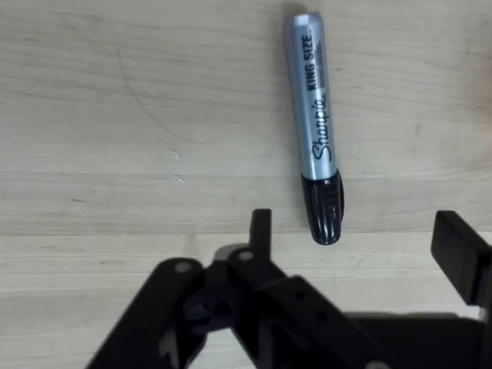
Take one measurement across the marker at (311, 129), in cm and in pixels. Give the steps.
True size: about 2.0 cm
Endpoints: (296, 131), (331, 127)
Size in the image = sqrt((331 - 296)^2 + (131 - 127)^2) = 35 px
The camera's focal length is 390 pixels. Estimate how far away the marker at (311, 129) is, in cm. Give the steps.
Distance from the camera = focal length * true size / size in the image = 390 * 2.0 / 35 = 22.3 cm
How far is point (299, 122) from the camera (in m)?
0.216
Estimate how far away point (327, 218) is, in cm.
24.1
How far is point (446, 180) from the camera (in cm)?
26.6
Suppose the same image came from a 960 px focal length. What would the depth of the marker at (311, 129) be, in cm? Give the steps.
Distance from the camera = focal length * true size / size in the image = 960 * 2.0 / 35 = 54.9 cm
